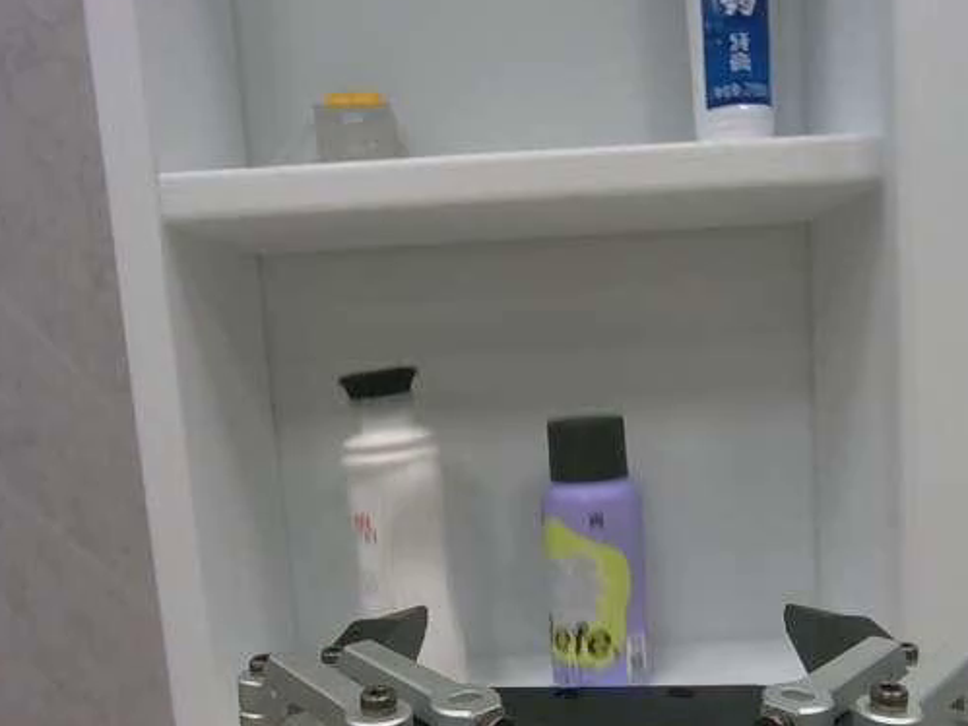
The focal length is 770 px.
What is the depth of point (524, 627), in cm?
39.3
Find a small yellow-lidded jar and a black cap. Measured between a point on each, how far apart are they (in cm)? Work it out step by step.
Small yellow-lidded jar: pixel (350, 127), depth ~ 33.8 cm
Black cap: pixel (586, 449), depth ~ 32.4 cm
Difference across the image ~ 17.7 cm
Depth difference = 33.8 - 32.4 = 1.4 cm
Distance = sqrt(difference across the image**2 + depth difference**2) = sqrt(17.7**2 + 1.4**2) = 17.8 cm
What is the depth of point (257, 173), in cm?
28.8
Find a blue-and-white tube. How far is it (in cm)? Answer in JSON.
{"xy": [734, 53], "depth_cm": 32.9}
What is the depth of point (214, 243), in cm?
32.7
